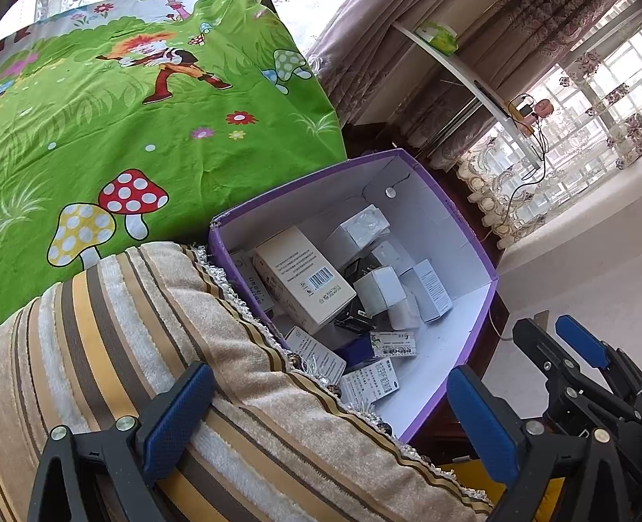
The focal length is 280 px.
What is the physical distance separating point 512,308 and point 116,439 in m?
1.64

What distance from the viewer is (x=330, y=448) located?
0.288 ft

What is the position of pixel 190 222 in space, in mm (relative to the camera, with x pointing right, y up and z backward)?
(-105, 32, -208)

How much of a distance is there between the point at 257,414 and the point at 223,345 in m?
0.04

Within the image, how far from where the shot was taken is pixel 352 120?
123.6 centimetres

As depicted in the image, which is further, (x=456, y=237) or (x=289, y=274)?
(x=456, y=237)

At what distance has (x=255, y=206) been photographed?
0.24 m

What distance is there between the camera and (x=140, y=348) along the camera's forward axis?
0.09 m

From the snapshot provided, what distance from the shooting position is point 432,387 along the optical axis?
249mm

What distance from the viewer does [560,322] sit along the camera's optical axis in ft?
0.53

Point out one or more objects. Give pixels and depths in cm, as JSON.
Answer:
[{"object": "green cartoon sheet", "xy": [129, 118], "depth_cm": 21.7}, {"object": "purple cardboard box", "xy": [426, 205], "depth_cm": 39.7}, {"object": "barcode", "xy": [321, 278], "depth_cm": 26.4}, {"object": "striped cushion", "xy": [152, 333], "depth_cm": 10.1}, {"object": "white cube", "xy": [380, 287], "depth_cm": 29.0}]

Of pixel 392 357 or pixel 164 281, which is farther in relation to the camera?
pixel 392 357

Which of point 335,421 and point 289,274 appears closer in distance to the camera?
point 335,421

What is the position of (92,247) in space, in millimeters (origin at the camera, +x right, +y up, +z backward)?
(-171, 14, -159)

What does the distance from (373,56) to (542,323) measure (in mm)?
1325

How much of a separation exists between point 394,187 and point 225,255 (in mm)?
308

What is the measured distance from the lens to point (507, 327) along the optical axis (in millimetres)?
1198

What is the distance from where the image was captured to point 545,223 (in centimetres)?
120.4
